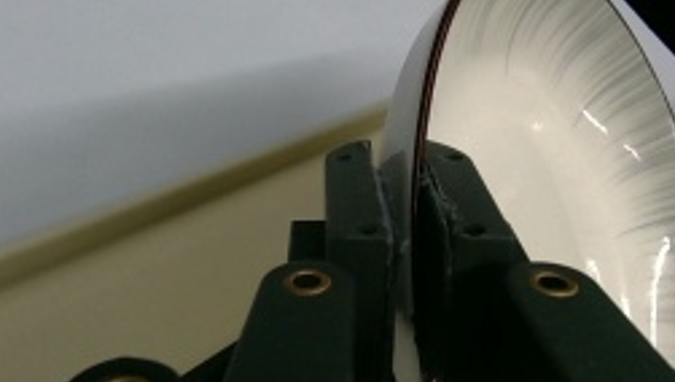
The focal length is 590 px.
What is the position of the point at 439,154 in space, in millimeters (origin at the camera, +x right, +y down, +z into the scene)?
(19, -7, 111)

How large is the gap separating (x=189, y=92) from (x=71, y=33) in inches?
1.87

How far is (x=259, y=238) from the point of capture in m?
0.203

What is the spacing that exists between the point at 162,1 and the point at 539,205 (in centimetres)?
17.2

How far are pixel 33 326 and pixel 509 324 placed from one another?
5.22 inches

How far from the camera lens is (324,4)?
300 millimetres

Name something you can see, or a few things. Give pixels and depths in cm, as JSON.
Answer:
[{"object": "tray", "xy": [106, 275], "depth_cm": 17.1}]

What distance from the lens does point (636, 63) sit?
0.676 ft

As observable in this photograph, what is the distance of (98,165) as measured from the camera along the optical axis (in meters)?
0.193

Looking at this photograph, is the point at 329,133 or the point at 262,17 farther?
the point at 262,17

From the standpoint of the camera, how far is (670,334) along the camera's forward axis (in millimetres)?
204

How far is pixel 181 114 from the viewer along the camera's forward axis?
0.720 ft

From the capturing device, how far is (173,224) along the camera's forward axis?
0.189 m

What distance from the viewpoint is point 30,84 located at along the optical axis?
19.5cm

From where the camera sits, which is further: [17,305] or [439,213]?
[17,305]

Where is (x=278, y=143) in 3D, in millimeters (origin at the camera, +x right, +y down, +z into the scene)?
(-22, -18, 216)

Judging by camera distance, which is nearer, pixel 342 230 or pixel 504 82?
pixel 342 230
